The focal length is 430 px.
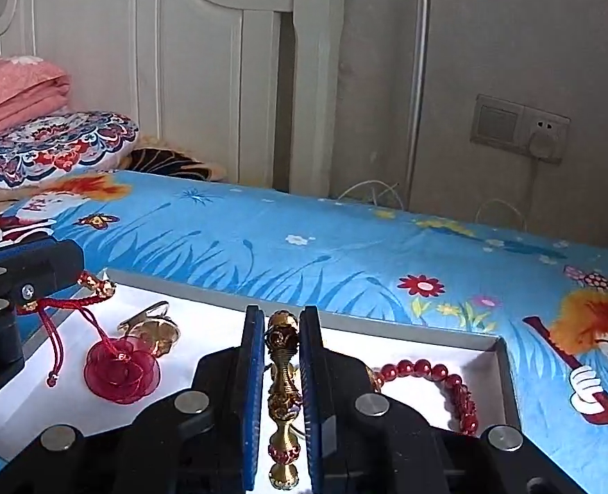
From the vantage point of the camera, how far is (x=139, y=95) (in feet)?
3.153

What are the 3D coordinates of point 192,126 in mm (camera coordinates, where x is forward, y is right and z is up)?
(929, -254, 274)

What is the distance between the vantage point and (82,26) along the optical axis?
3.145ft

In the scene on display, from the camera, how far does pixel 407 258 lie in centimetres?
39.9

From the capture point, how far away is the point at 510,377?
22.7 cm

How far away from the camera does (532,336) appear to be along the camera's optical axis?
0.305 meters

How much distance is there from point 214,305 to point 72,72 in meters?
1.112

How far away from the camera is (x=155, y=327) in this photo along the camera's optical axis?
0.270 metres

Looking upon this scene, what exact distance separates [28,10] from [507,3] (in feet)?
4.597

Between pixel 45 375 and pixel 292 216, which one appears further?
pixel 292 216

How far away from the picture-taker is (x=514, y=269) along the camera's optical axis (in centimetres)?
38.8

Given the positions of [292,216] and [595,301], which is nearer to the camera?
[595,301]

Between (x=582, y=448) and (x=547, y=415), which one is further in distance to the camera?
(x=547, y=415)

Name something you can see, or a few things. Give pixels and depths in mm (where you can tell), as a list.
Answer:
- red rose brooch (123, 369): 229 mm
- red bead bracelet (444, 383)
- white box (489, 355): 261 mm
- gold link bracelet (282, 397)

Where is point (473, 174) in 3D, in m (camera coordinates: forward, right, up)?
(0.736, 0.313, 0.129)

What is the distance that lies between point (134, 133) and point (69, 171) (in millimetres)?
211

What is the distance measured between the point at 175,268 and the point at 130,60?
31.60 inches

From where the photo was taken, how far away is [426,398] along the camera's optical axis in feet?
0.819
